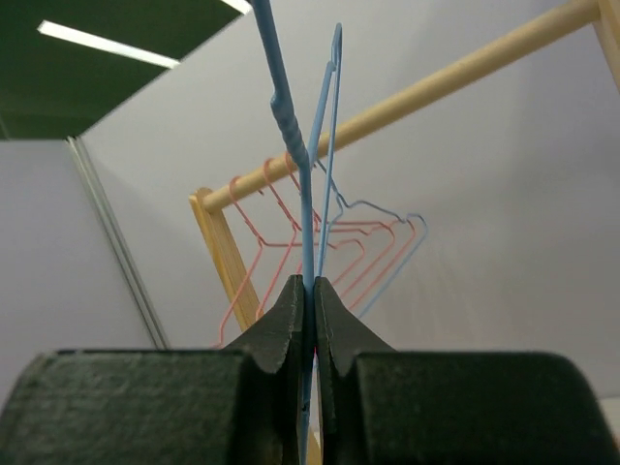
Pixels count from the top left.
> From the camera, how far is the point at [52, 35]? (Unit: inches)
100.2 inches
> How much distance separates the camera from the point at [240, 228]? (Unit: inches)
34.5 inches
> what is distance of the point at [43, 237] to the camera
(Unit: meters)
0.886 meters
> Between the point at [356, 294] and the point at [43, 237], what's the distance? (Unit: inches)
29.3 inches
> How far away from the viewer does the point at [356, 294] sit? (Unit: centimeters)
79.5 centimeters
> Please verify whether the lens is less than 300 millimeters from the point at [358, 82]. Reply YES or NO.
NO
